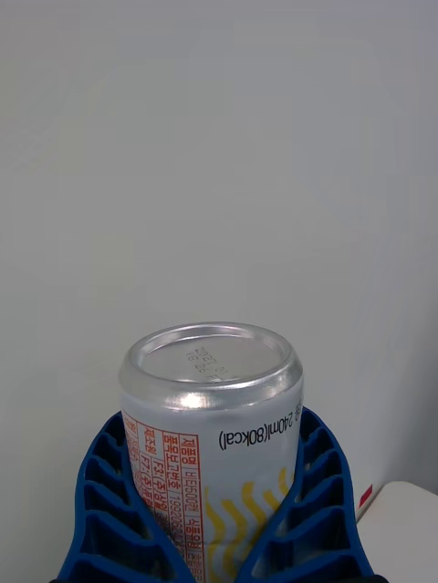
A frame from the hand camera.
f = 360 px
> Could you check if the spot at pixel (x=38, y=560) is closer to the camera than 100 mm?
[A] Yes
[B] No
[B]
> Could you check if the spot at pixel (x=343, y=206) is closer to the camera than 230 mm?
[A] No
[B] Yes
[A]
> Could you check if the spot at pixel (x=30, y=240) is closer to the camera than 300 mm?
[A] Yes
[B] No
[A]
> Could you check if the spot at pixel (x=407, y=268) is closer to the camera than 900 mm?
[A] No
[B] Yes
[B]
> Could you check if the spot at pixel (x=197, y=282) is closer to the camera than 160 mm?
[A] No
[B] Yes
[A]
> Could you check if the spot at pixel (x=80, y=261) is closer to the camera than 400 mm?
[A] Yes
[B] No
[A]
